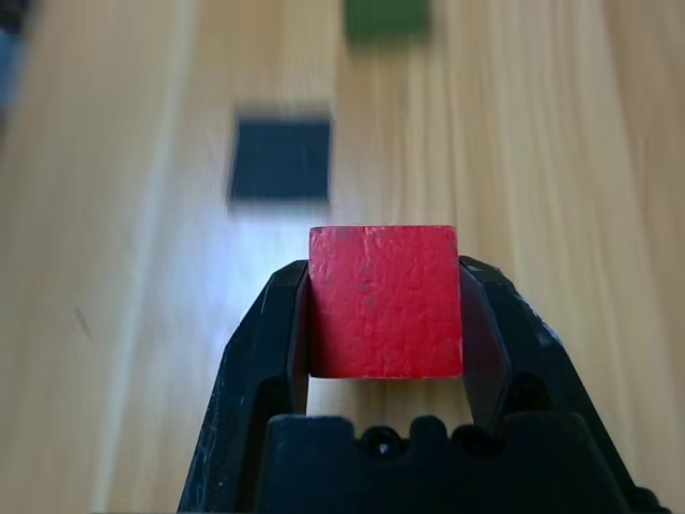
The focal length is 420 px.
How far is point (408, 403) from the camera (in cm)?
16.1
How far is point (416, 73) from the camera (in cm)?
20.8
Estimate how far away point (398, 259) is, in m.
0.115
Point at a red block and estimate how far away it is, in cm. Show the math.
Position in the image: (386, 321)
Endpoints: (385, 226), (385, 377)
Size in pixels = 377 - 226 = 151 px
Actual size ≈ 4.1 cm
Depth = focal length * actual size / size in pixels = 420 * 4.1 / 151 = 11.4 cm
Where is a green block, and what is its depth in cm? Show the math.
Position in the image: (369, 18)
Endpoints: (345, 20), (427, 20)
Size in pixels = 427 - 345 = 82 px
Actual size ≈ 4.4 cm
Depth = focal length * actual size / size in pixels = 420 * 4.4 / 82 = 22.5 cm
